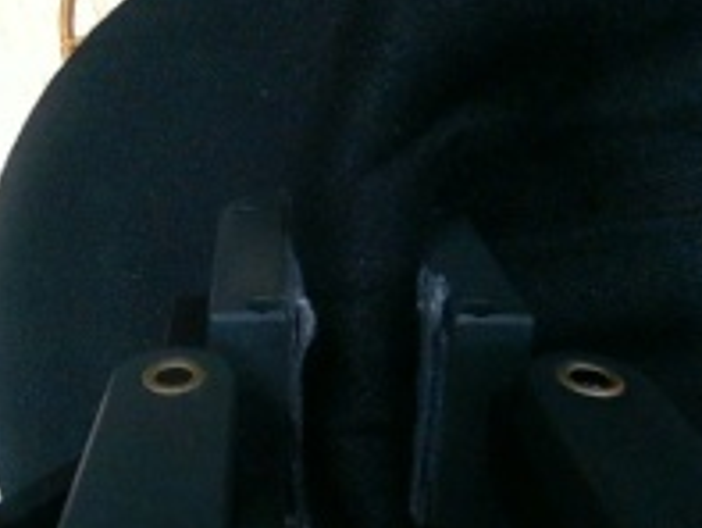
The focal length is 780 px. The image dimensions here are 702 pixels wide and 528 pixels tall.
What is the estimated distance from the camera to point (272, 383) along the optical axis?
0.272 feet

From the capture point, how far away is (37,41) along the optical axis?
36.0 centimetres

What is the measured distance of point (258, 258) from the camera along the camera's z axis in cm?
9.2

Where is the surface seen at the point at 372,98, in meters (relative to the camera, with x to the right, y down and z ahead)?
(0.003, -0.021, 0.098)

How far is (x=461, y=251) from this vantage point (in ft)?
0.309

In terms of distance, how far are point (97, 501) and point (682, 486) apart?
0.147 feet

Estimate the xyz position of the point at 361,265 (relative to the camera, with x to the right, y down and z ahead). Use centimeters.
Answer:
(0.1, 0.0, 9.6)

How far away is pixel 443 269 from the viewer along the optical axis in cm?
9.0

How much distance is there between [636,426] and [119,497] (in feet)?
0.144

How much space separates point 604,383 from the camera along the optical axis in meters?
0.078

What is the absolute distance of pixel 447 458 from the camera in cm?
8.6

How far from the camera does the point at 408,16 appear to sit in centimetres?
9.6

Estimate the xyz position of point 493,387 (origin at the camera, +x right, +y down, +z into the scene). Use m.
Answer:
(0.014, 0.013, 0.083)

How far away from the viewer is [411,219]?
0.099 metres
